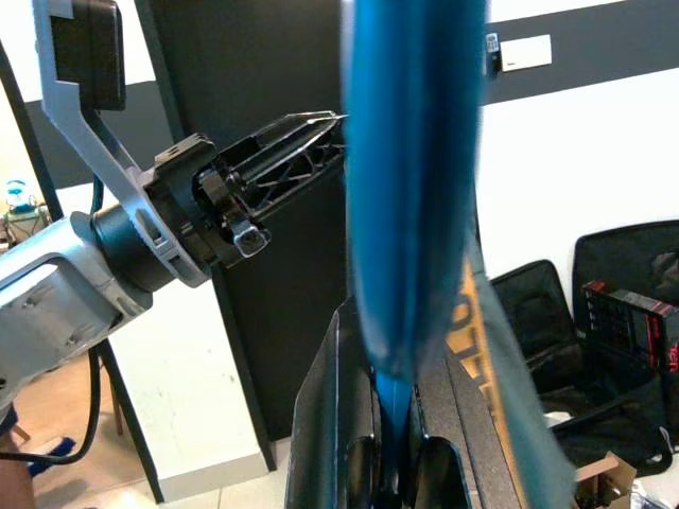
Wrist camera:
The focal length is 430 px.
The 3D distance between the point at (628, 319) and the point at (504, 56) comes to 75.1 centimeters.
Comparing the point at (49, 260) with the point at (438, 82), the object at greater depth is the point at (49, 260).
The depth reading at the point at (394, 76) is 5.8 centimeters.
